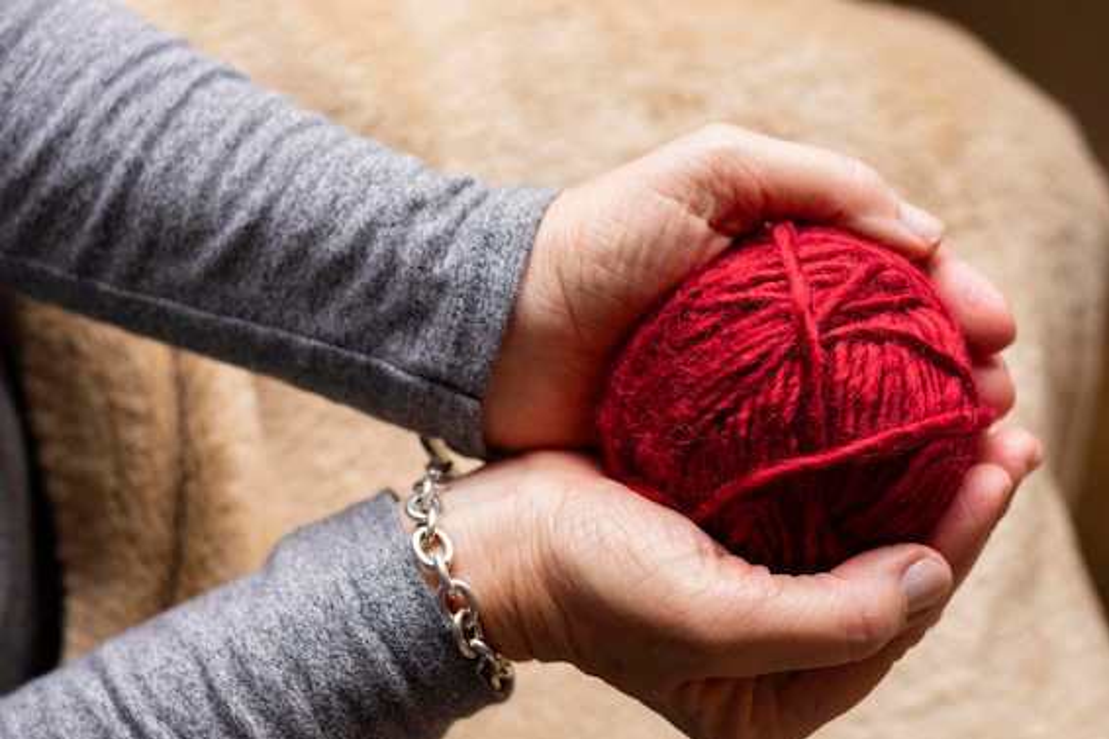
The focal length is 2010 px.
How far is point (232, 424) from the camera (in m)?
0.585
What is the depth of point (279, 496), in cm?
59.2
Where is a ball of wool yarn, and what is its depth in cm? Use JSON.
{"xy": [796, 398], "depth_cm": 45.8}
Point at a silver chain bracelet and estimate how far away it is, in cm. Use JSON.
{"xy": [439, 569], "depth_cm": 48.4}
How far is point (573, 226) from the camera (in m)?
0.497
